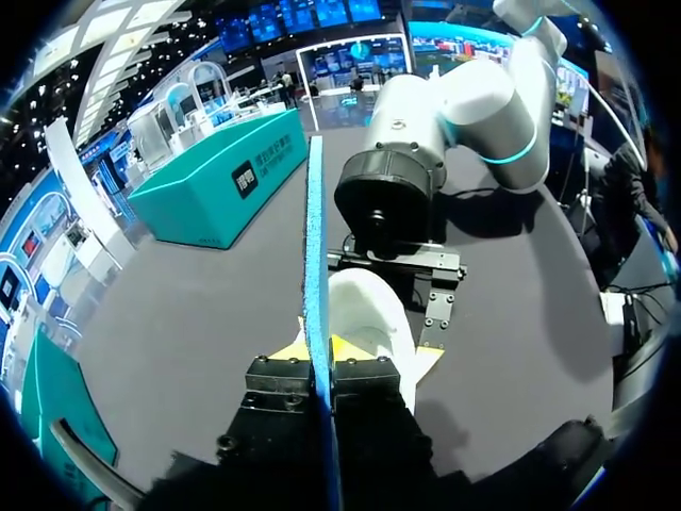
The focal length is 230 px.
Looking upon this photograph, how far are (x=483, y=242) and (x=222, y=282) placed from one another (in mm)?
374

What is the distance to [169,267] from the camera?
0.35 metres

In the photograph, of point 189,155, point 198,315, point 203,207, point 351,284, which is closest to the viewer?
point 351,284

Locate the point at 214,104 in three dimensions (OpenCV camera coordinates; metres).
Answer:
(-2.731, -3.460, 3.814)

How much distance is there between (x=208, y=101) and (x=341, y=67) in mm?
3422

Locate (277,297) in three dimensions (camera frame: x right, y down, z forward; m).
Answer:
(-0.067, 0.052, 0.265)

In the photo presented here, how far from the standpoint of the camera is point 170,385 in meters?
0.19

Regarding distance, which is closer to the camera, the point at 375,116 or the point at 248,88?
the point at 375,116

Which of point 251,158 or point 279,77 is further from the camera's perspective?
point 279,77

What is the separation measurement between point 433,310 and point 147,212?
530mm

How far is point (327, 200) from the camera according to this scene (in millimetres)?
391

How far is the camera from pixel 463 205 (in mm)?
316

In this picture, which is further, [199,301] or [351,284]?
[199,301]

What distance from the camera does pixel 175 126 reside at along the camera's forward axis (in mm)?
3814

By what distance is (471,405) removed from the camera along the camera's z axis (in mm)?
137

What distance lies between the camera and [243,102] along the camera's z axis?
4.03m

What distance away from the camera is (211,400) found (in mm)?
179

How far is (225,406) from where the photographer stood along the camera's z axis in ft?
0.57

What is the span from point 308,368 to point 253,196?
14.62 inches

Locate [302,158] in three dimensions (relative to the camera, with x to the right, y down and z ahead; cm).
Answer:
(-7.7, -24.8, 53.7)

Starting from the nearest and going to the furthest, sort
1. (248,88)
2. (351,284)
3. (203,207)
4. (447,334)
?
(351,284), (447,334), (203,207), (248,88)

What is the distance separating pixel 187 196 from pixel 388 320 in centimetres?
31.7

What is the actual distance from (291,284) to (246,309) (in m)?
0.07
